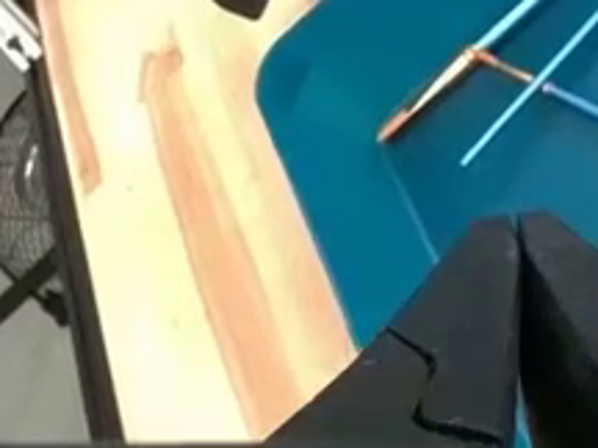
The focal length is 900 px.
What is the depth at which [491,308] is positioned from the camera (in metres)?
0.08

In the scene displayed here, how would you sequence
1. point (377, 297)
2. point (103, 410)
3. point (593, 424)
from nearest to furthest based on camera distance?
point (593, 424)
point (377, 297)
point (103, 410)

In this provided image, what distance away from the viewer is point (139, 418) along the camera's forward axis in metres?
0.44

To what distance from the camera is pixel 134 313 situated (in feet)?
1.51

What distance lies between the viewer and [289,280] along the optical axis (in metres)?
0.40

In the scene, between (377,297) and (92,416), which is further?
(92,416)

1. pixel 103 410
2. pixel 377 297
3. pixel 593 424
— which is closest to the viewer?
pixel 593 424

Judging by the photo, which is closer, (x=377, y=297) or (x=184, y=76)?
(x=377, y=297)

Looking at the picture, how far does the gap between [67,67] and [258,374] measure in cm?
26.4

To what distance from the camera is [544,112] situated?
33.2 centimetres

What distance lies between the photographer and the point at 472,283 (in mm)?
84

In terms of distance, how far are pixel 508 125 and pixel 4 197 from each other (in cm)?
97.2

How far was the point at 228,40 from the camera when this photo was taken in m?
0.47

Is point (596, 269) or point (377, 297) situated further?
point (377, 297)

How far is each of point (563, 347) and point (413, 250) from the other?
266mm

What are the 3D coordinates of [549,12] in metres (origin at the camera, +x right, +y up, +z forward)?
(0.098, 0.083, 0.340)

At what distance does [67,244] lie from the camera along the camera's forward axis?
514 mm

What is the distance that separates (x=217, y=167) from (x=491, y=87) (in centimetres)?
15.5

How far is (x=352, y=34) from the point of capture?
34.1 centimetres

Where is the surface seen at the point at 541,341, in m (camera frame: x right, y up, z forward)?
(0.024, -0.011, 0.087)

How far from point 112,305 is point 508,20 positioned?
24.6cm

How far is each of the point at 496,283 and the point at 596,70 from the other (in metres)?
0.26

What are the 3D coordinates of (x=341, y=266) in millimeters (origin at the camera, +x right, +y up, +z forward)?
(15, -14, 303)
